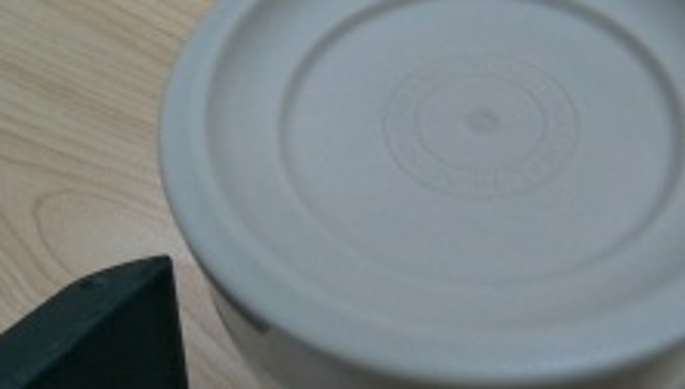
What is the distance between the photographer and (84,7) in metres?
0.25

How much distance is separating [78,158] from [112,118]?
0.053 feet

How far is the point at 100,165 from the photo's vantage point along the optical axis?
20.2 cm

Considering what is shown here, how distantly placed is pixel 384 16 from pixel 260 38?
0.064ft

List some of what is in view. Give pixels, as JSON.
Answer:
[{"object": "tub", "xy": [485, 202]}, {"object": "lid", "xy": [485, 134]}]

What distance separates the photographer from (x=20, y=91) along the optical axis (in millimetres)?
225

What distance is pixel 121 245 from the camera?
0.605ft

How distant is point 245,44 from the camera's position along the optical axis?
104mm

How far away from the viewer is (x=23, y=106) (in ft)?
0.72

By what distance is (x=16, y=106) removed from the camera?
22.1 cm

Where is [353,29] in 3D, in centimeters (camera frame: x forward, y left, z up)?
(10.7, -0.2, 2.6)

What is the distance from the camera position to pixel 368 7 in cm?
10.8

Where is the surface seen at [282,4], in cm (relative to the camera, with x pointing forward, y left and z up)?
(10.7, 0.9, 2.9)

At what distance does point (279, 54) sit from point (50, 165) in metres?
0.12
